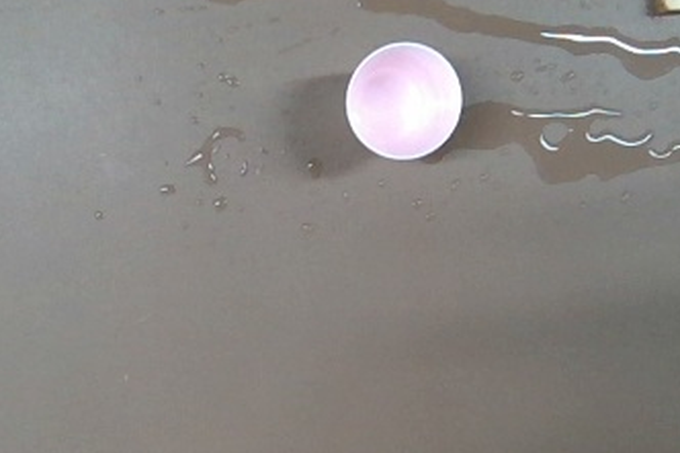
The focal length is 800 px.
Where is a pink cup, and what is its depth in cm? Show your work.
Pixel: (404, 91)
Opposite edges: (404, 42), (404, 158)
Size in the image = 158 - 42 = 116 px
Real size: about 8.0 cm
Depth = focal length * real size / size in the image = 800 * 8.0 / 116 = 55.2 cm
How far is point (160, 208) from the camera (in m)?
0.625
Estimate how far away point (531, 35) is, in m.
0.599
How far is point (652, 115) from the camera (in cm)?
61.3
